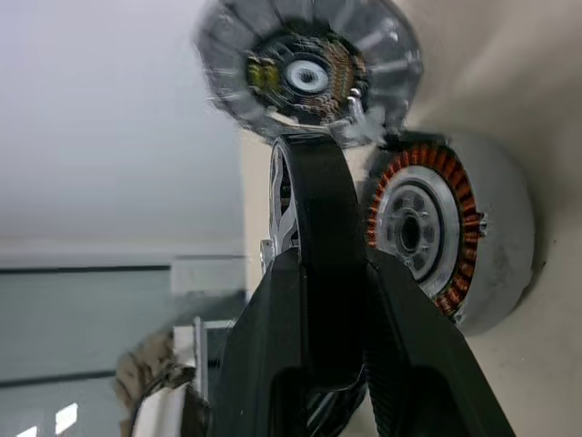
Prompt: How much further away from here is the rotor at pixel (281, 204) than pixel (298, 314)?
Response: 6 centimetres.

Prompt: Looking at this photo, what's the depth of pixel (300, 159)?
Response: 9 centimetres.

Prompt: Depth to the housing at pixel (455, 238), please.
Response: 14 centimetres.

